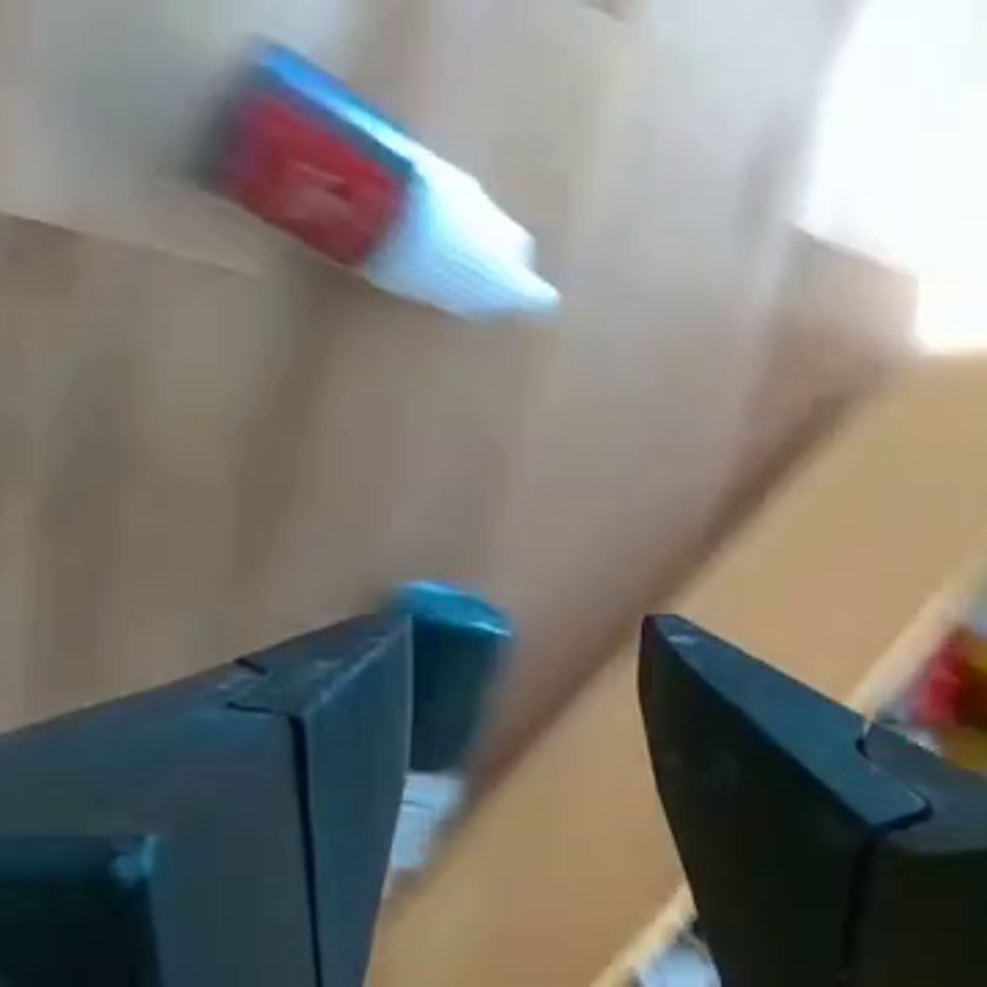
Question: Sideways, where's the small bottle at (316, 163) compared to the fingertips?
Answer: Left 2.6cm.

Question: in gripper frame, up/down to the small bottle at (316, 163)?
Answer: Up 5.6cm.

